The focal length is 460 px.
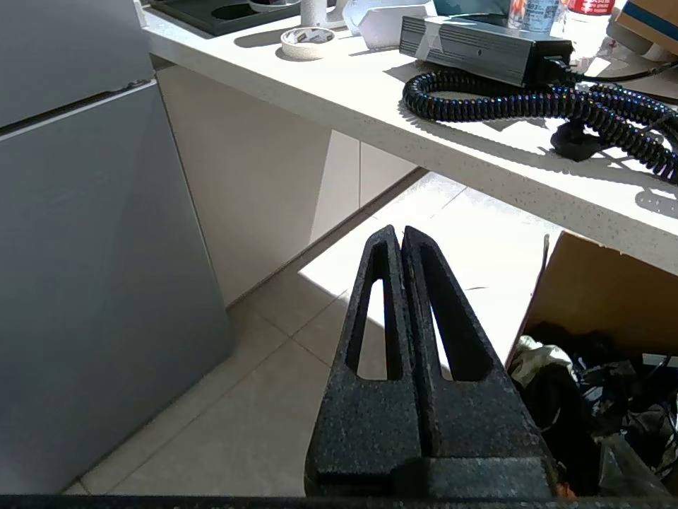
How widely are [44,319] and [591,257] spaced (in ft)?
3.475

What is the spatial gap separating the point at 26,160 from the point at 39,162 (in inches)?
0.63

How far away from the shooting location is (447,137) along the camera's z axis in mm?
485

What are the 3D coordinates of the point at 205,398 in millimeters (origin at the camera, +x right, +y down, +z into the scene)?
(-325, 350, 1137)

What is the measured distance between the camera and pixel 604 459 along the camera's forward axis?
86.7cm

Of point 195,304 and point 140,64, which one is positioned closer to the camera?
point 140,64

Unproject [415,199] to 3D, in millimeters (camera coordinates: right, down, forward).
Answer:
(280, -205, 1672)

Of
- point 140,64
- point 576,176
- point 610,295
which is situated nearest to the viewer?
point 576,176

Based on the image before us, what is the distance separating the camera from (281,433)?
1.073m

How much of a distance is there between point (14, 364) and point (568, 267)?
1.089 meters

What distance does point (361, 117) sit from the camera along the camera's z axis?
0.527 metres

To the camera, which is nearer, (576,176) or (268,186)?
(576,176)

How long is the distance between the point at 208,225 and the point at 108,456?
1.834 ft

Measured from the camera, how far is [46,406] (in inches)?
33.78

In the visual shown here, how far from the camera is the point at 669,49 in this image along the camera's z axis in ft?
1.848

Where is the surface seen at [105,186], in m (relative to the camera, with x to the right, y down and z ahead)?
(-0.378, -0.110, 0.760)

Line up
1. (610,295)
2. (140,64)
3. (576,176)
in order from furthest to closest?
(610,295) > (140,64) > (576,176)

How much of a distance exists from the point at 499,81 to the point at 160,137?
21.88 inches

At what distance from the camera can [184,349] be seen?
1066 millimetres

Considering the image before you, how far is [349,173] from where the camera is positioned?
1.378 m

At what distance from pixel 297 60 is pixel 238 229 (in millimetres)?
569

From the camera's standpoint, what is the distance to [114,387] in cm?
96.1
